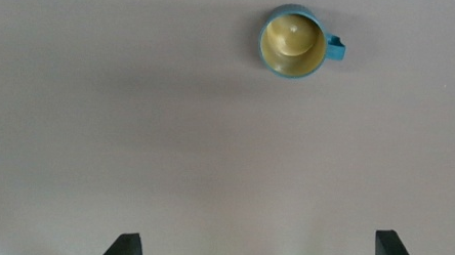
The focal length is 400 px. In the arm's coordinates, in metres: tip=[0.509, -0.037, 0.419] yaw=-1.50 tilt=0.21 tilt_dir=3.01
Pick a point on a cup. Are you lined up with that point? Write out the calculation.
Cup: at (295, 41)
Going straight down, the gripper lands at: (287, 43)
Gap right in the picture ≈ 0.012 m
Gap up in the picture ≈ 0.002 m
Picture right, in the arm's axes = (cos(yaw), sin(yaw)) = (cos(-1.50), sin(-1.50)) = (0.071, -0.997)
Picture up, in the arm's axes = (-sin(yaw), cos(yaw)) = (0.997, 0.071)
Move = gap right × picture right + gap up × picture up = 0.012 × (0.071, -0.997) + 0.002 × (0.997, 0.071) = (0.003, -0.012) m
New position = tip + move = (0.509, -0.037) + (0.003, -0.012) = (0.512, -0.049) m
Length of the move = √(0.003² + (-0.012)²) = 0.012 m
Lined up (within 0.02 m)? 0.012 < 0.02, so yes
